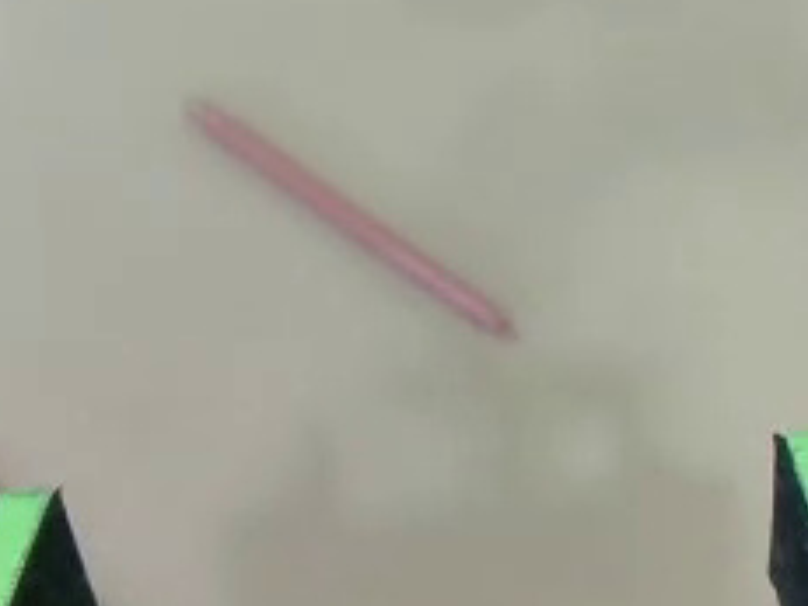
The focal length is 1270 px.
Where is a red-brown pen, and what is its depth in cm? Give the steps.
Pixel: (211, 117)
Endpoints: (188, 104), (514, 335)
Size in pixels = sqrt((514 - 188)^2 + (335 - 104)^2) = 400 px
Actual size: about 14.5 cm
Depth = focal length * actual size / size in pixels = 1270 * 14.5 / 400 = 46.0 cm
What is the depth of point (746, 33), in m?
0.45
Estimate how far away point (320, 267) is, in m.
0.45
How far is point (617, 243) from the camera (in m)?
0.43
